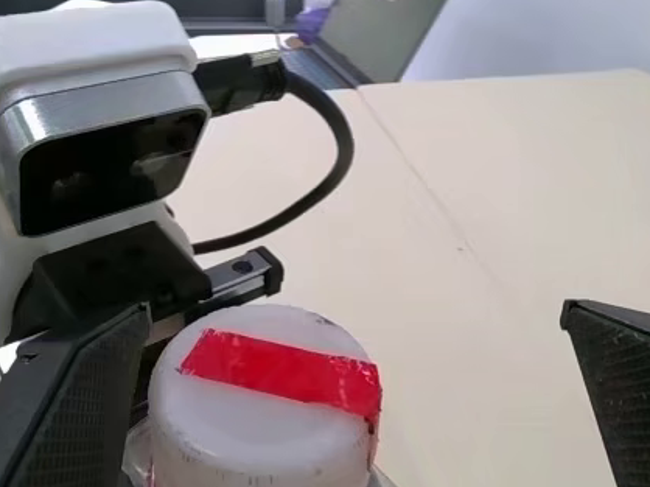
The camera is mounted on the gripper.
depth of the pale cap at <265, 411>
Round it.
~9cm
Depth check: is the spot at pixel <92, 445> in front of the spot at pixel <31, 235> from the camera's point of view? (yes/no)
yes
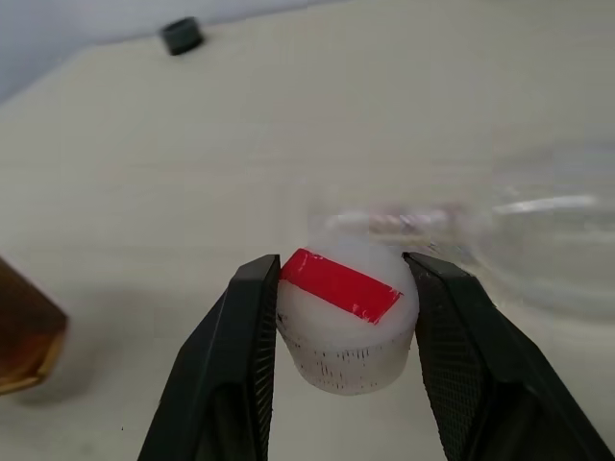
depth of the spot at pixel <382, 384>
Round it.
~9cm
